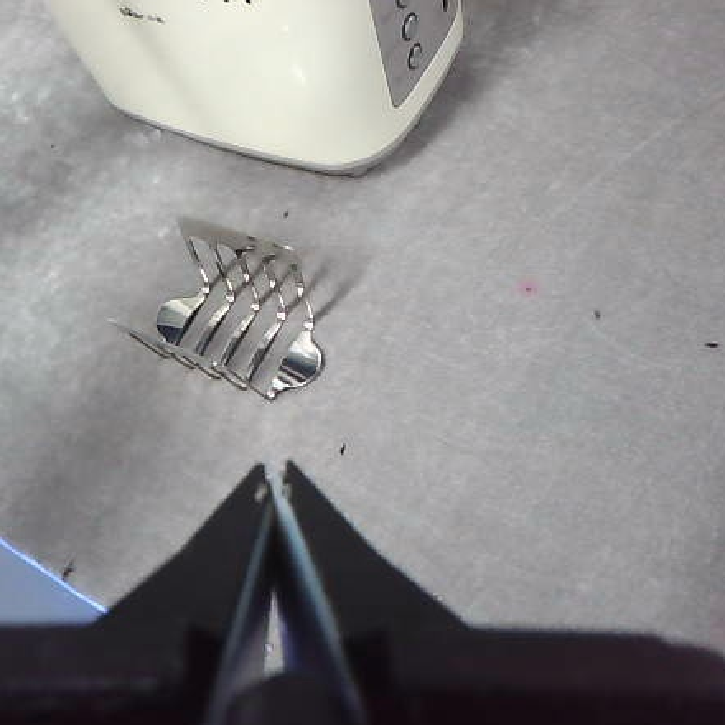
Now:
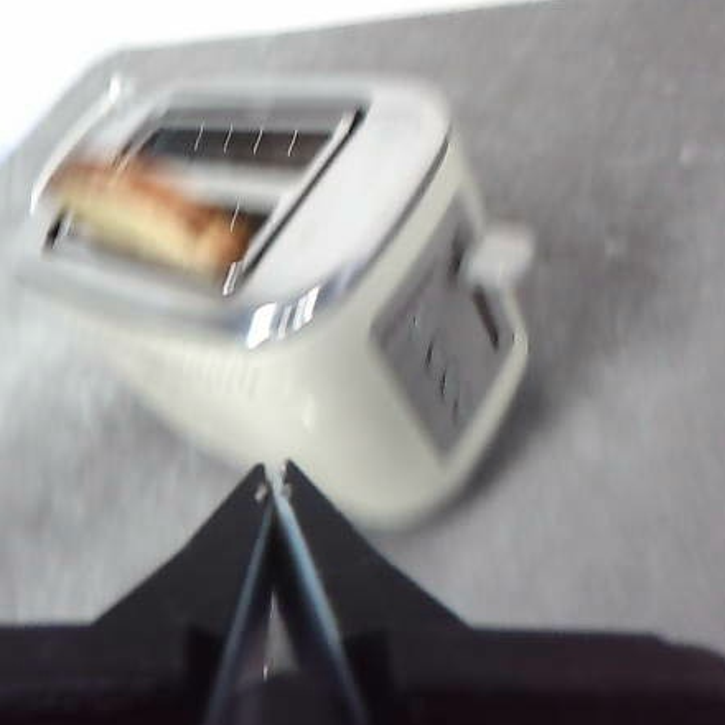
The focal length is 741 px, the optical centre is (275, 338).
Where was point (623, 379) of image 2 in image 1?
[538, 61]
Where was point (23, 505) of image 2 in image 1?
out of view
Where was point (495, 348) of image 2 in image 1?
[444, 11]
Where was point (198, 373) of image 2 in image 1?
[187, 2]
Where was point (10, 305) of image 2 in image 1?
out of view
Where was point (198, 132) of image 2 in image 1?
out of view
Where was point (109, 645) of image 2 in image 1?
on the gripper
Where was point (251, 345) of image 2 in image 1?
out of view
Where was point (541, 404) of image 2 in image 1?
[468, 83]
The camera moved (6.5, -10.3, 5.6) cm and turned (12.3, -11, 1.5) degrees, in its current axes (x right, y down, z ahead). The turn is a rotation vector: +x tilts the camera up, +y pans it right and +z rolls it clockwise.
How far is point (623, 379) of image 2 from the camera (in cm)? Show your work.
In image 1: (538, 61)
Lens distortion: small
Corrected for the turn = (538, 61) rotated by (-12.3, 11, -1.5) degrees = (685, 207)
Parallax in y = 207 − 379 = -172 px
Pixels from centre = 207 − 338 = -131 px
Depth = (focal length × move down − pixels from centre × move ahead) / parallax = (741 × (-10.3) − (-131) × 5.6) / (-172) = (-7632.3 − (-733.6)) / (-172) = -6898.7 / (-172) = 40.1 cm
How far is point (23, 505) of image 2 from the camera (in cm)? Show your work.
In image 1: out of view, so can't triangulate
Depth by eye ≈ 55.8 cm
